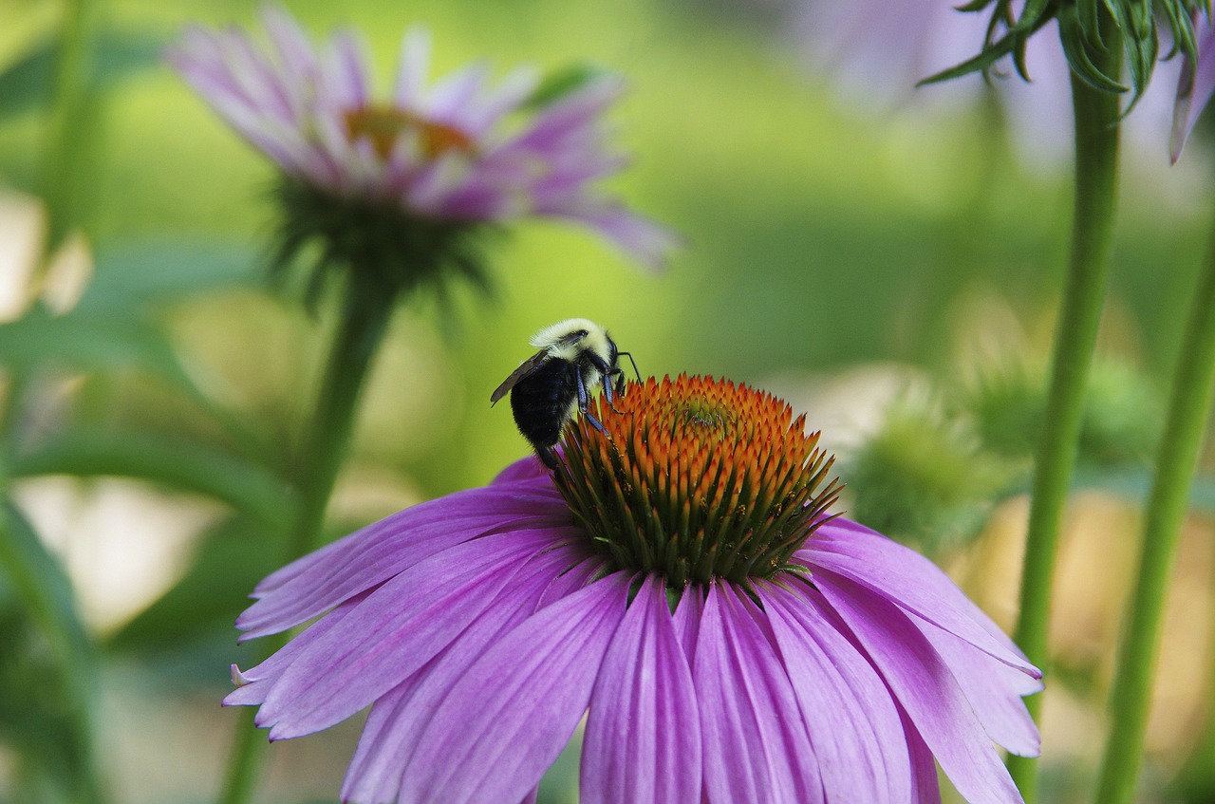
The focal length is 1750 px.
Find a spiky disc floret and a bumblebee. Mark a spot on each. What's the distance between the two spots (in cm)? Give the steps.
Spiky disc floret: at (698, 480), depth ≈ 19.5 cm
Bumblebee: at (562, 382), depth ≈ 21.4 cm
Offset in the image plane ≈ 1.9 cm
Depth offset = 21.4 - 19.5 = 1.9 cm
Straight-line distance = √(offset in the image plane² + depth offset²) = √(1.9² + 1.9²) = 2.7 cm
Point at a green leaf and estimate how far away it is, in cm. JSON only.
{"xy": [161, 468], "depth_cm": 26.5}
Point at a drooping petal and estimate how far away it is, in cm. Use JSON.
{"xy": [393, 551], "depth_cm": 19.1}
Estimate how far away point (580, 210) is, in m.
0.299
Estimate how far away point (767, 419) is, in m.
0.205
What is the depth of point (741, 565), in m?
0.193
